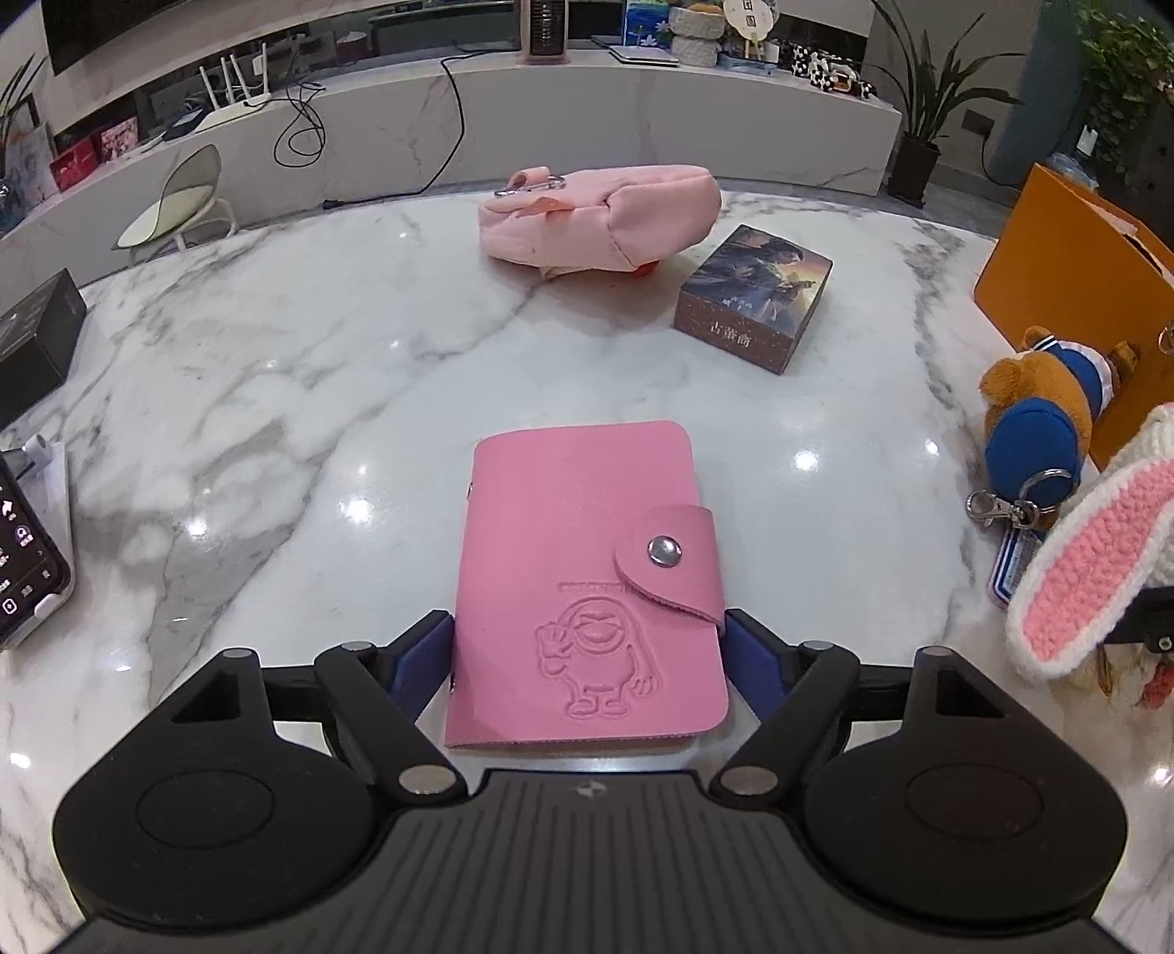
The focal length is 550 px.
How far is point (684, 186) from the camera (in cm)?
21.6
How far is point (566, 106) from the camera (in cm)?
105.9
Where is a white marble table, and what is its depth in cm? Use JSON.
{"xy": [294, 381], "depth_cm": 22.5}
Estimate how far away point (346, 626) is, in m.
0.164
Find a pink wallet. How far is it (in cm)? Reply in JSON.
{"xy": [588, 580], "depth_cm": 14.4}
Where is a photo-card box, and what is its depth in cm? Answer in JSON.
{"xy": [756, 298], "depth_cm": 23.2}
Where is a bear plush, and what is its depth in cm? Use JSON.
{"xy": [1041, 410], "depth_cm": 16.1}
